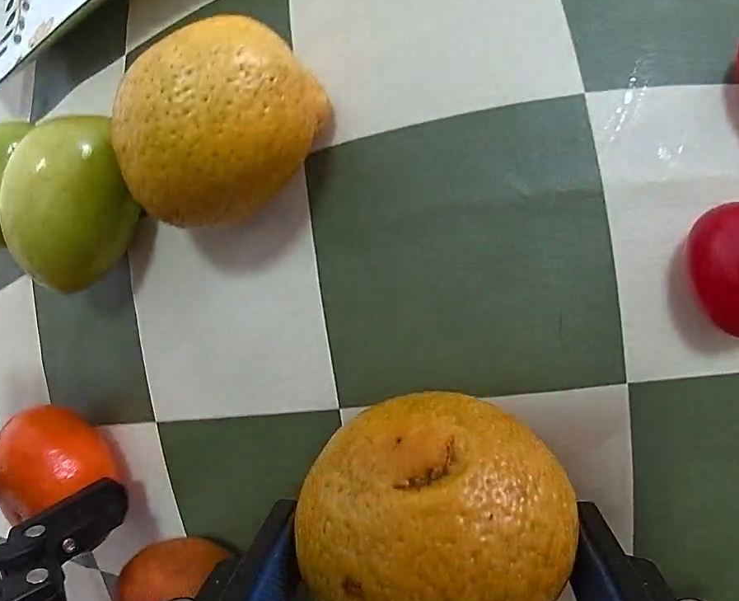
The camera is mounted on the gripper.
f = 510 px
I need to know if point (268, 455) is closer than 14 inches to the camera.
Yes
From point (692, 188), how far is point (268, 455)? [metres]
Approx. 0.146 metres
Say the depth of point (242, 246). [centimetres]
Approx. 15.6 centimetres
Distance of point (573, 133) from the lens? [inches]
Approx. 4.6 inches
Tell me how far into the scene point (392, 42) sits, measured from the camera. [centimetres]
Approx. 13.4 centimetres
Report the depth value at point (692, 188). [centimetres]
Approx. 10.5 centimetres
